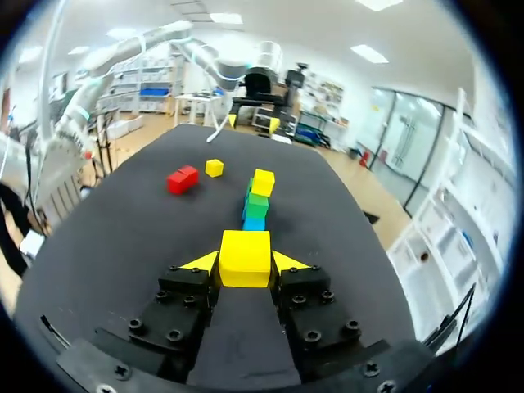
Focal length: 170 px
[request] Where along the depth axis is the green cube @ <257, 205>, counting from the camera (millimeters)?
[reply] 256 mm from the camera.
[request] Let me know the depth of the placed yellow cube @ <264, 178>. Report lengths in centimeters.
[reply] Somewhere near 26.5 cm.
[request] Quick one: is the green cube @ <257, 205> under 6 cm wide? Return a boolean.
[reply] True
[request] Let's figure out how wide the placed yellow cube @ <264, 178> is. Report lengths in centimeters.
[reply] Somewhere near 3.1 cm.
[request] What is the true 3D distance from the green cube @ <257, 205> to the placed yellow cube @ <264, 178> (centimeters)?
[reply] Roughly 4.3 cm.
